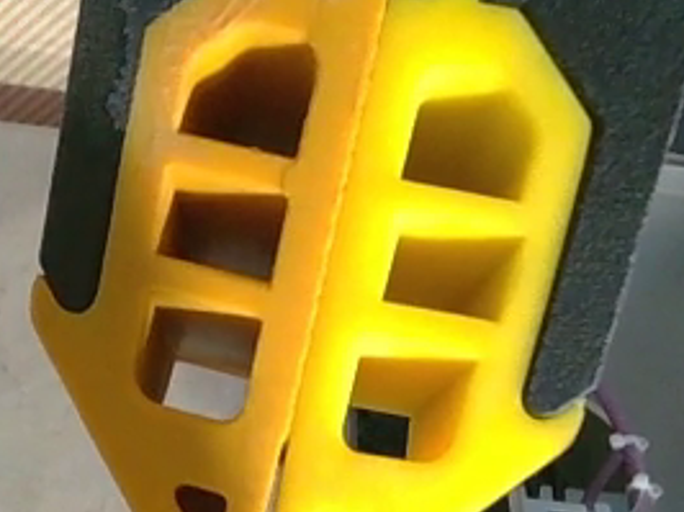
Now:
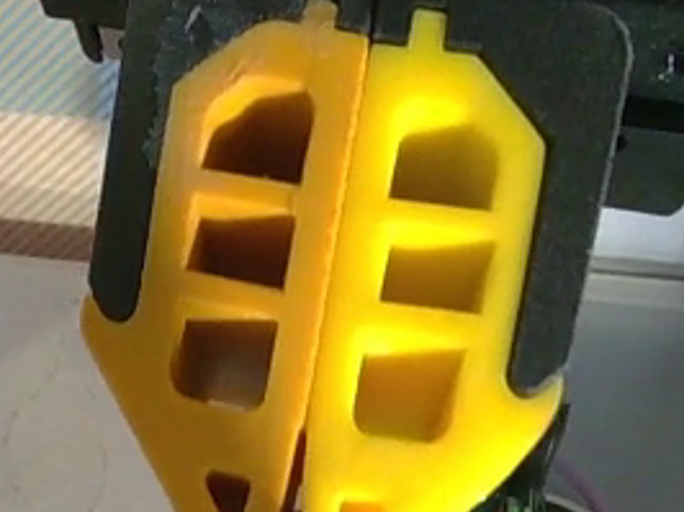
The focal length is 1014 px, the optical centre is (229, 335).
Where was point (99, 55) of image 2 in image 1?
moved
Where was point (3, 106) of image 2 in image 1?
out of view
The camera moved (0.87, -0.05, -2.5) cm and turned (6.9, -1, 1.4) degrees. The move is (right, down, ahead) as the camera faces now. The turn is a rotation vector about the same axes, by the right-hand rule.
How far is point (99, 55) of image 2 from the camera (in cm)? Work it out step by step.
In image 1: it moved, so can't triangulate
Depth ≈ 16.7 cm
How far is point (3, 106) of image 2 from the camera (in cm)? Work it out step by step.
In image 1: out of view, so can't triangulate
Depth ≈ 73.6 cm
